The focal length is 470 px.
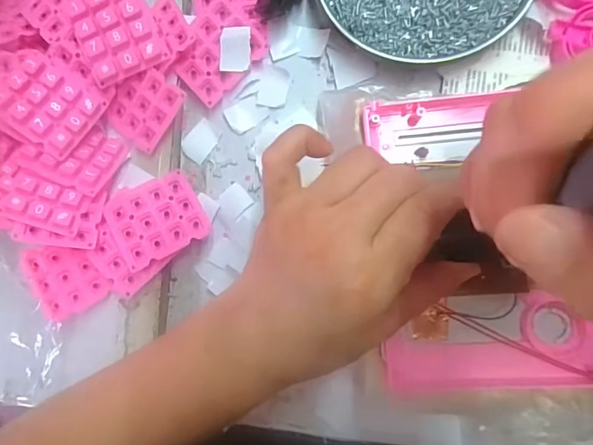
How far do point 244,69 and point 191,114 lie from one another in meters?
0.051

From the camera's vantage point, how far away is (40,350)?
1.012 feet

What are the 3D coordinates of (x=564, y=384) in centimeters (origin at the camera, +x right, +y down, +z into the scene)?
(14.2, 8.6, 27.0)

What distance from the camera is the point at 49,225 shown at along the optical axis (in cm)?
28.5

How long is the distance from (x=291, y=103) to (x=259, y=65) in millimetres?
36

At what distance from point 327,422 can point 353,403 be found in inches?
0.86

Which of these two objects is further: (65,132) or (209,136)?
(209,136)

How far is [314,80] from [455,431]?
24.5 cm

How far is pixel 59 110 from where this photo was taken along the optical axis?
28.2cm

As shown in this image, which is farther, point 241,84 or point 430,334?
point 241,84

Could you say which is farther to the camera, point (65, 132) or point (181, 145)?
point (181, 145)

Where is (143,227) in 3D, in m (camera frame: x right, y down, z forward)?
(-0.099, 0.003, 0.296)

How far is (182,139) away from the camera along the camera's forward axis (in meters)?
0.328

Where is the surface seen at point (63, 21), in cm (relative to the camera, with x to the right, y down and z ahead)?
(-15.3, -13.2, 28.8)

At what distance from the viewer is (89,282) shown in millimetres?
309

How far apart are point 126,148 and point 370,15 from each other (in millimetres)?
189

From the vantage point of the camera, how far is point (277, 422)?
1.056ft

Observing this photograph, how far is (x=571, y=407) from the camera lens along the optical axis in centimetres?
27.1

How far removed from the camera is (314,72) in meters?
0.322

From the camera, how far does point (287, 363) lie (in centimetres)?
21.6
